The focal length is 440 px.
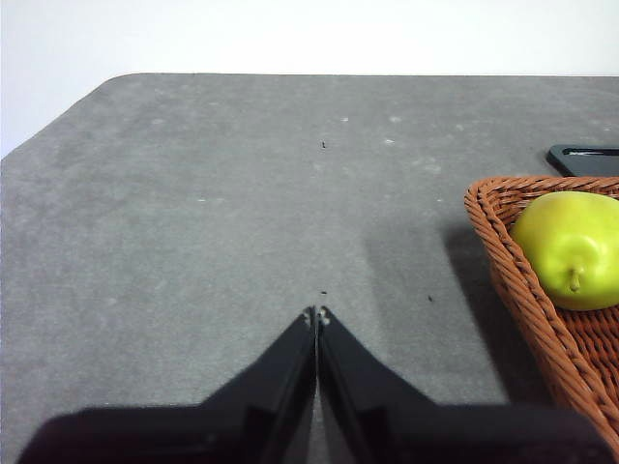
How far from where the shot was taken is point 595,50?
0.721m

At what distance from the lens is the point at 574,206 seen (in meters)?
0.246

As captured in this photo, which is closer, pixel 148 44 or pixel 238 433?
pixel 238 433

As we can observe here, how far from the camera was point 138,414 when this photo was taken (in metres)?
0.056

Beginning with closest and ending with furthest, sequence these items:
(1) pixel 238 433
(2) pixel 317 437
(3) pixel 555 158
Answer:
(1) pixel 238 433, (2) pixel 317 437, (3) pixel 555 158

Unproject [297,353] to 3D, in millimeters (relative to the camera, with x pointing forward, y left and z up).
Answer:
(98, 4, -27)

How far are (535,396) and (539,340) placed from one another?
0.214ft

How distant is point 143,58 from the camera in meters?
0.712

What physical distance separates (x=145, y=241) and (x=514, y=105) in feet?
1.717

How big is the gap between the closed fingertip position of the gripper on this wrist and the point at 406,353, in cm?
14.7

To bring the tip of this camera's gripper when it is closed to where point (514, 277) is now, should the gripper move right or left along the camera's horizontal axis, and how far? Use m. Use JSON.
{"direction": "right", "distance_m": 0.100}

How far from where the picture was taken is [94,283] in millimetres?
310

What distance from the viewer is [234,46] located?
2.323ft

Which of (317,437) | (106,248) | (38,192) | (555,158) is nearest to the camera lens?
(317,437)

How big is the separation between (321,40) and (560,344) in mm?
637

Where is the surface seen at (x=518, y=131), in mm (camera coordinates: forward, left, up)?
(541, -248, 124)

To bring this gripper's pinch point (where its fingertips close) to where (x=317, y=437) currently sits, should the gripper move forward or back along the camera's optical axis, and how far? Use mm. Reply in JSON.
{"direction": "forward", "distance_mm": 86}

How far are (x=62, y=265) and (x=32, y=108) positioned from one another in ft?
1.842

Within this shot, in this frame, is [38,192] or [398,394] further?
[38,192]

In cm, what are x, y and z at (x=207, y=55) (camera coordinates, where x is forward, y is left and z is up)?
(71.4, 17.7, 28.7)

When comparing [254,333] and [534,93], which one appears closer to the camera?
[254,333]

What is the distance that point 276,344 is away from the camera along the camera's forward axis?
10.3 centimetres

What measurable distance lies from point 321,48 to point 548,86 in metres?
0.362

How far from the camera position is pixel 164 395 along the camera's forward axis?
237mm

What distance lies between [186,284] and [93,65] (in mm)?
575

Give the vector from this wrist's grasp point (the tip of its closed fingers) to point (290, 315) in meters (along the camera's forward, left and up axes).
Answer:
(0.154, 0.017, -0.027)

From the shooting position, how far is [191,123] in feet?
1.827
